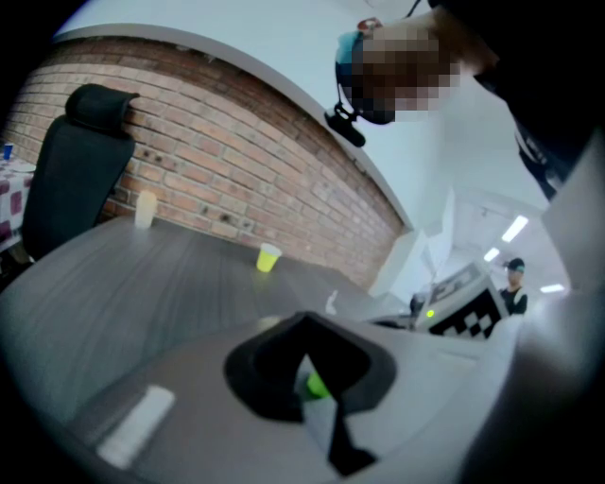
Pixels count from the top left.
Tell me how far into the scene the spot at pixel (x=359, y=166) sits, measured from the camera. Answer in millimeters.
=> 738 millimeters.
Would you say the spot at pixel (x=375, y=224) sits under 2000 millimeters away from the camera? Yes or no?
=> Yes.
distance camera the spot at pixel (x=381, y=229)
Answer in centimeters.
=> 108.5 centimeters.
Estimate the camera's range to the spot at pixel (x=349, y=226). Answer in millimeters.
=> 880 millimeters.
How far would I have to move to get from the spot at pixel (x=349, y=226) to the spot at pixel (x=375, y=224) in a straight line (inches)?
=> 11.7 inches.
